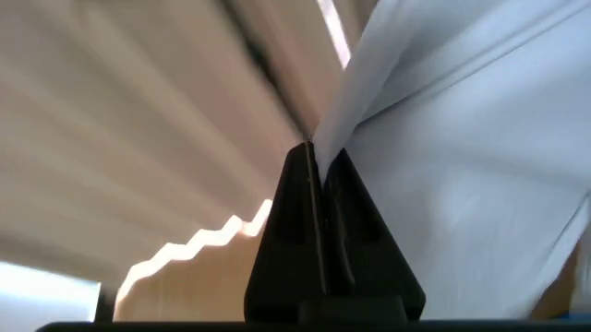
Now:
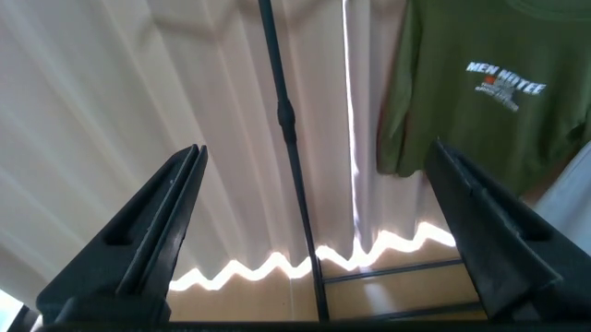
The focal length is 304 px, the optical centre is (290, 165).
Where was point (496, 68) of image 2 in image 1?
out of view
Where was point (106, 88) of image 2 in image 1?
[75, 73]
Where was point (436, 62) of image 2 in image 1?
out of view
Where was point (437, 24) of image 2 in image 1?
out of view
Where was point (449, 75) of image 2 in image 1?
out of view
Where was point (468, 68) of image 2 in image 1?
out of view
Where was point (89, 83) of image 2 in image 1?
[55, 72]
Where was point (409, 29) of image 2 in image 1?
out of view
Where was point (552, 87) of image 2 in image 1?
out of view
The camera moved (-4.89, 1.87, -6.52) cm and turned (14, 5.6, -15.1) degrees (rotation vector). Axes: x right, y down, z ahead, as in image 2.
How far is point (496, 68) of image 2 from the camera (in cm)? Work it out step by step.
Match in image 1: out of view, so can't triangulate
Estimated depth ≈ 56.7 cm
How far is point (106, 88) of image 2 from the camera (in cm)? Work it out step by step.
Match in image 1: (75, 73)
Lens distortion: small
Corrected for the turn = (75, 73) rotated by (-14, -5.6, 15.1) degrees = (67, 89)
Shift in x = 67 - 106 = -39 px
Pixels from centre = 67 - 290 = -223 px
Depth = (focal length · move right - pixels from centre · move ahead) / shift = (304 · (-4.89) - (-223) · (-6.52)) / (-39) = (-1486.56 - 1453.96) / (-39) = -2940.52 / (-39) = 75.4 cm
